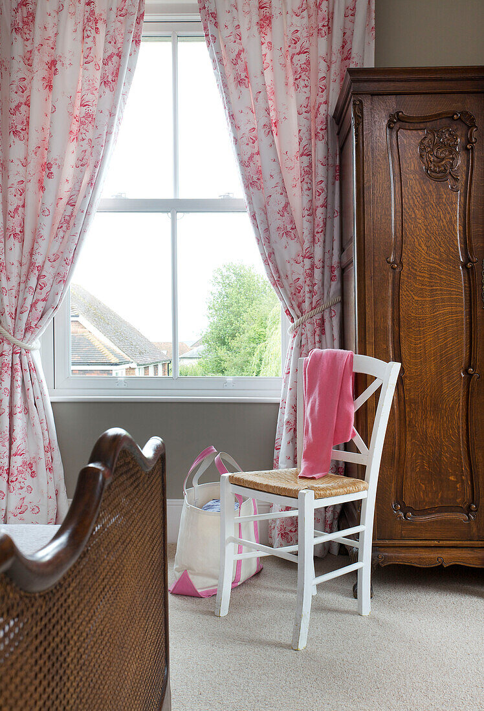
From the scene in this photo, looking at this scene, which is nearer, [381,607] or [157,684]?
[157,684]

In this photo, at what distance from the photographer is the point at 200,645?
1757 mm

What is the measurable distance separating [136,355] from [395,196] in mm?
1539

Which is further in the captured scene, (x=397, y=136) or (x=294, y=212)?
(x=294, y=212)

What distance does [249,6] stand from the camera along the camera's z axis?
2576mm

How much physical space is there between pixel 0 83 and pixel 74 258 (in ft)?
3.12

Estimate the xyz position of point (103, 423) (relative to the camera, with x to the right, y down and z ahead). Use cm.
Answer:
(-73, 35, 279)

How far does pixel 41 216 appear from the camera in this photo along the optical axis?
8.51 ft

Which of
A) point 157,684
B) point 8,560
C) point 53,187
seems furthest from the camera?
point 53,187

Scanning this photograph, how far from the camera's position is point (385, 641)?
1769 millimetres

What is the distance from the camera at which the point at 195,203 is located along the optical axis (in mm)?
2816

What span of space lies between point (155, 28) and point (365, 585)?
9.31 ft

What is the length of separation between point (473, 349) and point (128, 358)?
171 centimetres

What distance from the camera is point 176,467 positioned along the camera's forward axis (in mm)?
2766

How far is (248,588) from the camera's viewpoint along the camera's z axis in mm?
2180

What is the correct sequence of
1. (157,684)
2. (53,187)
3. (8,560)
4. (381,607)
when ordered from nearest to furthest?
1. (8,560)
2. (157,684)
3. (381,607)
4. (53,187)

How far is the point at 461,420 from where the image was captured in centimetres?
211

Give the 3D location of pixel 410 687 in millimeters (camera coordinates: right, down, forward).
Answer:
(482, 950, 1526)

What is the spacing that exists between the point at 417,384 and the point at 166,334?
136cm

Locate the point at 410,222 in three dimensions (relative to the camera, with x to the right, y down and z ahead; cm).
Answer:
(67, -53, 211)

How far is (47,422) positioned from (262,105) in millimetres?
1865

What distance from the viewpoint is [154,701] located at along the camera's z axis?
3.40 ft

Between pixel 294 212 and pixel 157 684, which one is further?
pixel 294 212
